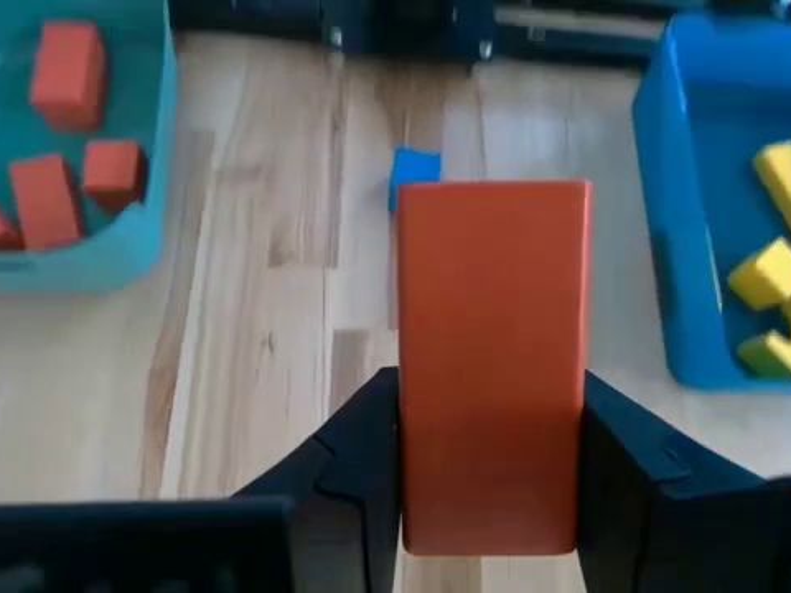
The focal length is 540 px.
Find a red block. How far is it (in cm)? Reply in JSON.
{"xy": [42, 178], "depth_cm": 31.5}
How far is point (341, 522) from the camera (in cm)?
5.6
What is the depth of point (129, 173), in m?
0.311
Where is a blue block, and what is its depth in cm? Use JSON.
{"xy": [416, 165], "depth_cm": 33.9}
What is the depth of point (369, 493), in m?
0.065
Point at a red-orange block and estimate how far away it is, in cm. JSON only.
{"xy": [68, 93], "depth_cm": 32.2}
